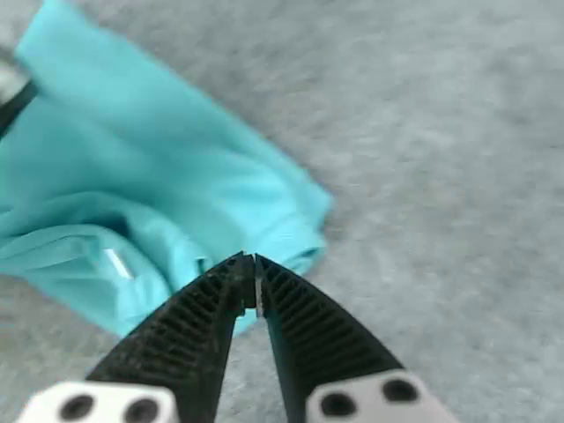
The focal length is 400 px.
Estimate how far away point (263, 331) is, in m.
0.250
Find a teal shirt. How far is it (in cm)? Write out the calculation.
Position in the image: (149, 194)
Edge pixels: (71, 307), (202, 93)
Size in pixels = √((202 - 71)² + (307 - 93)²) = 251 px
Physical size ≈ 14.5 cm
Depth = focal length × physical size / size in pixels = 400 × 14.5 / 251 = 23.1 cm
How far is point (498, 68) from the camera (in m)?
0.221
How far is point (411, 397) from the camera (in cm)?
7.6
